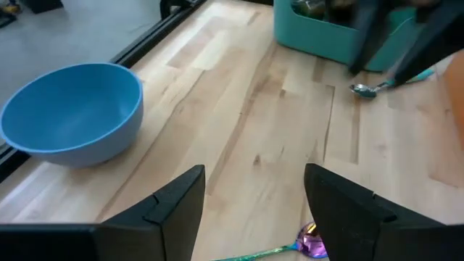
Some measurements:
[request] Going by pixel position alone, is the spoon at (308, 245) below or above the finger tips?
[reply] Below
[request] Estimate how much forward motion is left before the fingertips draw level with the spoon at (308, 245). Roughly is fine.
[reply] About 9 centimeters
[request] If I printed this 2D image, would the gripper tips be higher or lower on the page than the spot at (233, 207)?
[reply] Higher
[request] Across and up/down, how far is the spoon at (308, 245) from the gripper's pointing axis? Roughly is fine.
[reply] 7 centimeters right, 13 centimeters down
